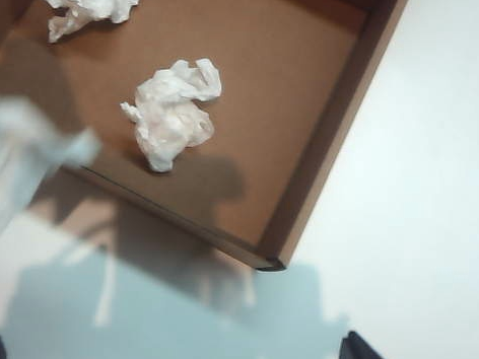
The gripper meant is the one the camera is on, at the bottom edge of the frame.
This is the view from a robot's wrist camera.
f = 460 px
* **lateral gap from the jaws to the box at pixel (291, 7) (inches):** right 2
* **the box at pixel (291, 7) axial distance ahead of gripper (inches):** 10
